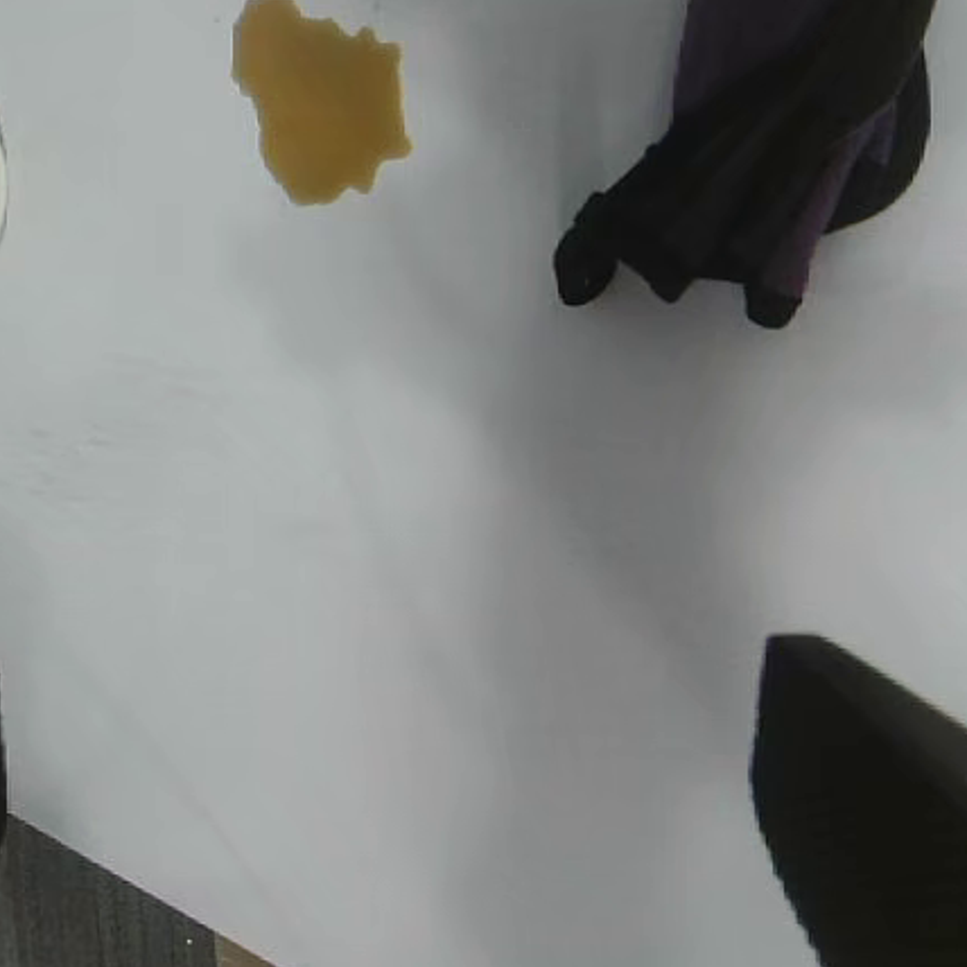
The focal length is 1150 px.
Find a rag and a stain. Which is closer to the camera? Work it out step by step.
Rag: pixel (780, 118), depth ≈ 24.0 cm
Stain: pixel (324, 100), depth ≈ 34.5 cm
Depths: 24.0 < 34.5
Answer: rag
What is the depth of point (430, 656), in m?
0.349
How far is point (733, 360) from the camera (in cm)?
28.3
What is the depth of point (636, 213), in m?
0.256
